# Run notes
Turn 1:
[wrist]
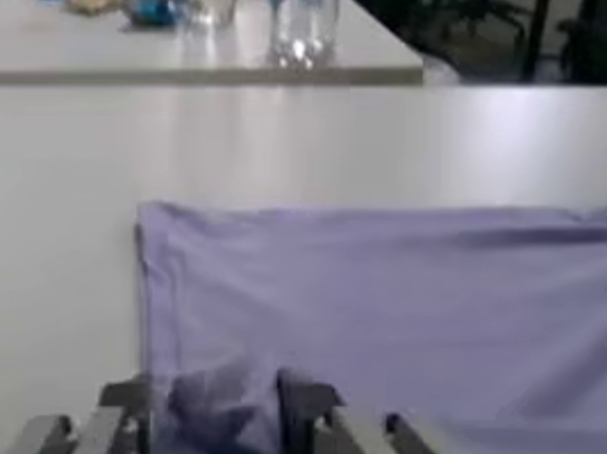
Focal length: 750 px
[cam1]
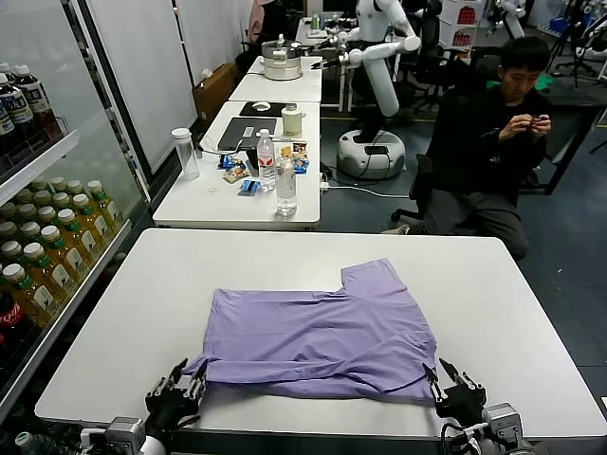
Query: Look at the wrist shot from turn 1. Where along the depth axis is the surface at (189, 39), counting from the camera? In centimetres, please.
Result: 82.9 cm.
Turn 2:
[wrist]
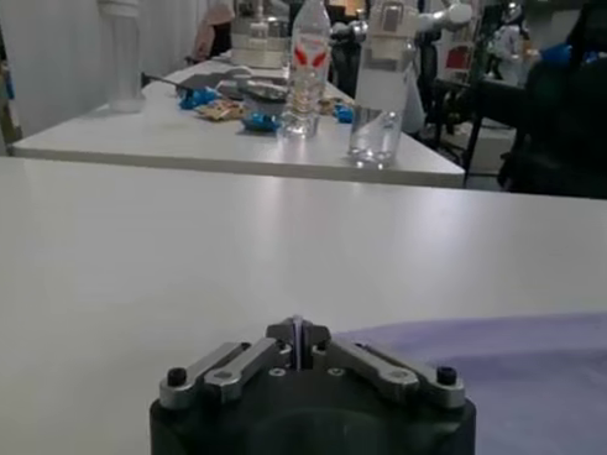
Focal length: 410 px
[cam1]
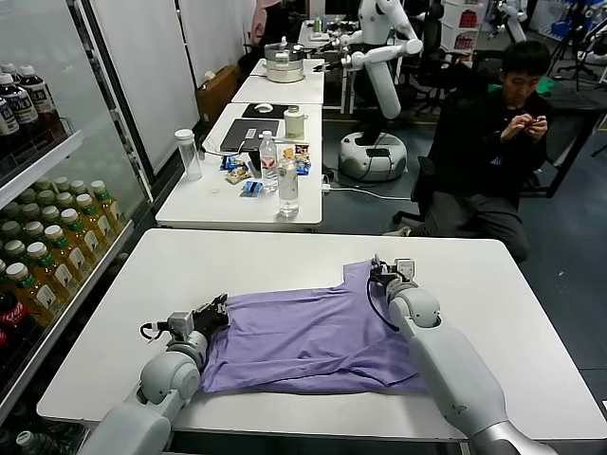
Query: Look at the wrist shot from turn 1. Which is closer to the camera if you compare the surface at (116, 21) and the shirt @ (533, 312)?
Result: The shirt @ (533, 312).
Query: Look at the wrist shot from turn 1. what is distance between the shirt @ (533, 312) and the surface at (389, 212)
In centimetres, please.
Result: 10.8 cm.
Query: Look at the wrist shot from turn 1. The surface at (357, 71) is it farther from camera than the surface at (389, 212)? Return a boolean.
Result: True
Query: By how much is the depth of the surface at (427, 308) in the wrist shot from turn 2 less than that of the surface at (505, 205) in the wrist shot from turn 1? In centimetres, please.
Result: 24.9 cm.
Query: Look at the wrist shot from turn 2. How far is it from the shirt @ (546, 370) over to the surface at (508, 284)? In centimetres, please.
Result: 7.1 cm.
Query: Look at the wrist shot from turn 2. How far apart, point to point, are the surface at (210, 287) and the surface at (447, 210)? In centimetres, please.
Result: 27.1 cm.
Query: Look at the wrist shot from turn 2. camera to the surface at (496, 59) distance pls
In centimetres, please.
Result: 513.8 cm.
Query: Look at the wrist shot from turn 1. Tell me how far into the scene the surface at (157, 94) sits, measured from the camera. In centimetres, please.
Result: 66.1 cm.
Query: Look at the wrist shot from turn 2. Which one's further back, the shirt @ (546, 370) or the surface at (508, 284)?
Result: The surface at (508, 284).
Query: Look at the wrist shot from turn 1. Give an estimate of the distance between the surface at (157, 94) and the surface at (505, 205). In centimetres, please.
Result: 31.5 cm.
